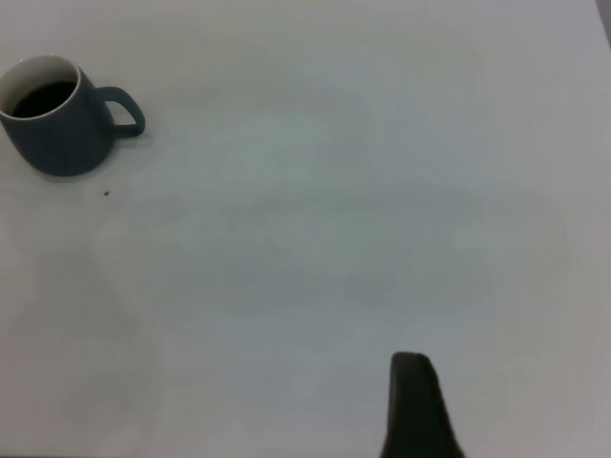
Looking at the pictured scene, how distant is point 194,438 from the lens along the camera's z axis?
0.41 meters

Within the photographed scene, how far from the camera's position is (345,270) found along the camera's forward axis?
0.47m

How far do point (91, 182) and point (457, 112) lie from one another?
33.9cm

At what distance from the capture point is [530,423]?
41.0 cm

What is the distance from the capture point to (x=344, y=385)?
0.42 meters

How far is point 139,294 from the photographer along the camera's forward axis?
18.24 inches

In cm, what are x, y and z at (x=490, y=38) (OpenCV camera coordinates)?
(19.0, -19.6, 58.6)

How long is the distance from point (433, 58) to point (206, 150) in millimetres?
242

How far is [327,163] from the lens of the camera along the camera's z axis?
0.52 metres

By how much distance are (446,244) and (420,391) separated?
0.39m

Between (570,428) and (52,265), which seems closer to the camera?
(570,428)

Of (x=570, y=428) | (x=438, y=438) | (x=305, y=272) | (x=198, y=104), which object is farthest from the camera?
(x=198, y=104)

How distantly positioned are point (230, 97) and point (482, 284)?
0.946ft

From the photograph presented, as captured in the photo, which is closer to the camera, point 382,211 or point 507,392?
point 507,392

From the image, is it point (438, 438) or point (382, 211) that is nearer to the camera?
point (438, 438)

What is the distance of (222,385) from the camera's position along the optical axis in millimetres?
427

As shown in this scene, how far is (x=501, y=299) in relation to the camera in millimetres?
454

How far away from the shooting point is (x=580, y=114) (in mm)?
538

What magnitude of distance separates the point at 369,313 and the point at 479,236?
0.12m

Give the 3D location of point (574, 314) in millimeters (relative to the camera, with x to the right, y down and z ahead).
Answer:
(209, 62, 448)

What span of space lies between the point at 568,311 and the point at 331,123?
256 millimetres

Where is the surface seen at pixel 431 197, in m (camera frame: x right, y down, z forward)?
(0.113, -0.032, 0.500)

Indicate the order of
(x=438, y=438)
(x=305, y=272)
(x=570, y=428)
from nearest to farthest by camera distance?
(x=438, y=438) < (x=570, y=428) < (x=305, y=272)
